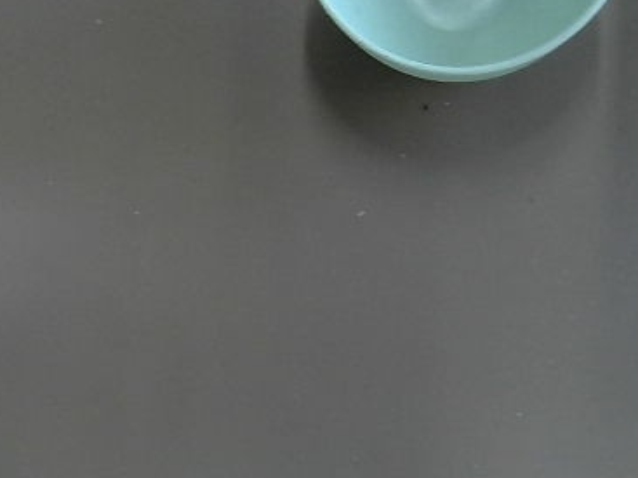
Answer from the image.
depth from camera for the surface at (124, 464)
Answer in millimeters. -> 376 millimeters
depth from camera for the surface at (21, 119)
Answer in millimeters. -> 407 millimeters
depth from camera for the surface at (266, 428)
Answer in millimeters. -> 369 millimeters
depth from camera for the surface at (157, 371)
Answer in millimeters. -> 380 millimeters
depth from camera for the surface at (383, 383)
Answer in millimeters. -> 364 millimeters
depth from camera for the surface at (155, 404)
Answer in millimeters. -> 378 millimeters
